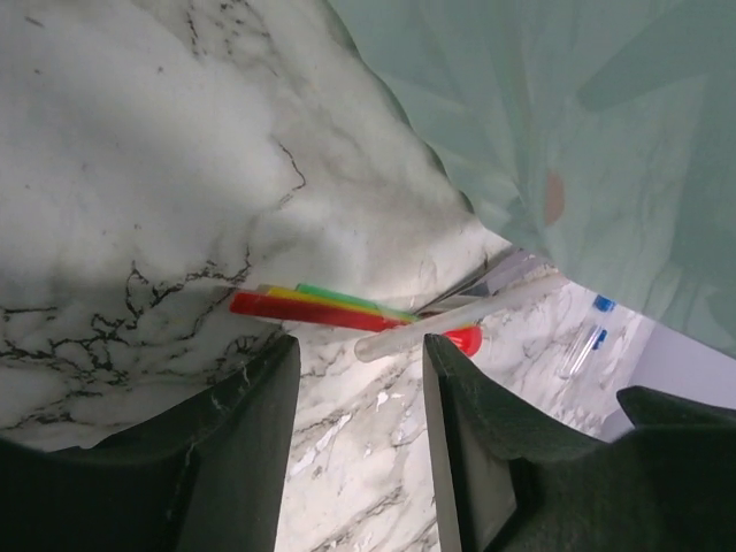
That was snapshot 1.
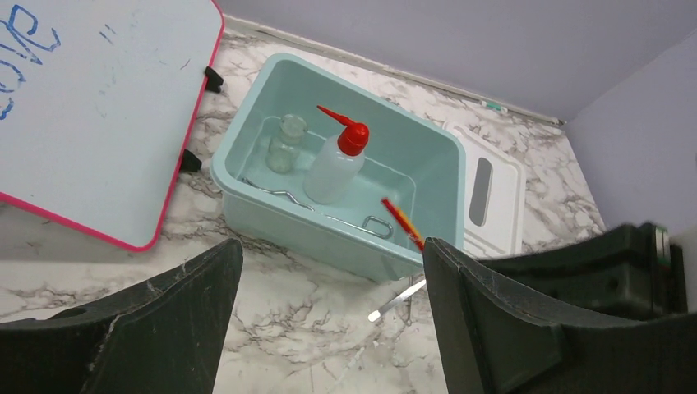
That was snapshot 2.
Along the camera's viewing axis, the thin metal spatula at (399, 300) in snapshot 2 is 51.3 cm out.
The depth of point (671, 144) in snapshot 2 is 74.8 cm.
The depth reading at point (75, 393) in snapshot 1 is 10.9 cm.
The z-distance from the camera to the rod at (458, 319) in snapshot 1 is 21.6 cm.
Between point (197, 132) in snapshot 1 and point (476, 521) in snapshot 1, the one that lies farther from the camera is point (197, 132) in snapshot 1.
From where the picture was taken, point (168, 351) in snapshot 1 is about 12.2 cm away.
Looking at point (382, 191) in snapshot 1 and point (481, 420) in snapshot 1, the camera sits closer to point (481, 420) in snapshot 1.
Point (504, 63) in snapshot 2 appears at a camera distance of 79.0 cm.
